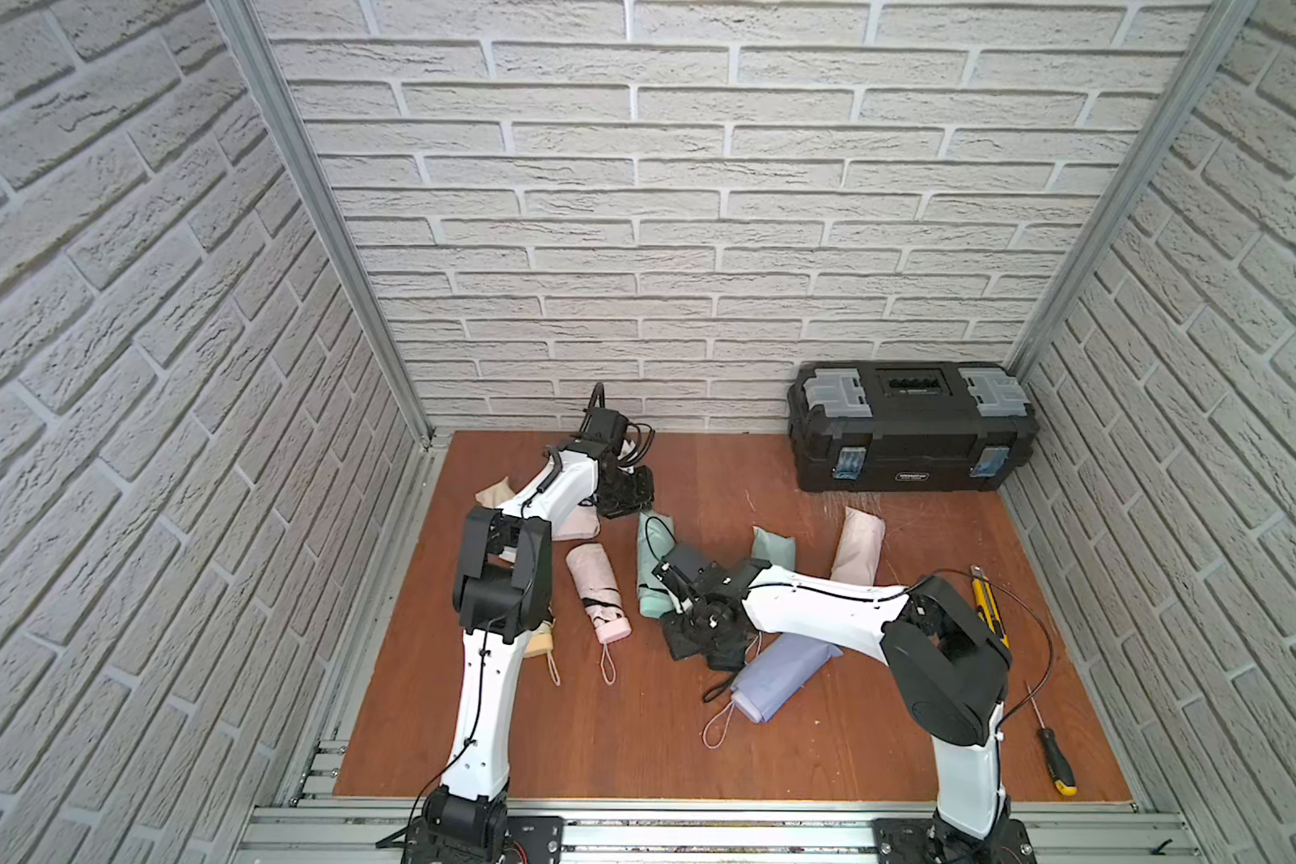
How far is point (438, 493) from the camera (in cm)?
113.4
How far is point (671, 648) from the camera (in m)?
0.812
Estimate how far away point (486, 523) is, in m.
0.630
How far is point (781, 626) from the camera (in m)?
0.624
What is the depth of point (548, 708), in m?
0.875
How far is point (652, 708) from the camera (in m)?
0.875
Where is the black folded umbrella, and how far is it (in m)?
(714, 693), 0.884 m
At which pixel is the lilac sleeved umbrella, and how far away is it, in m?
(785, 666), 0.889 m
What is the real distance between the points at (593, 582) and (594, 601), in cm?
3.6
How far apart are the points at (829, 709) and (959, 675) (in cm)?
39.0
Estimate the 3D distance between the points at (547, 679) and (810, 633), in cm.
46.2
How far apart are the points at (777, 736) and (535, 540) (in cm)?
48.5
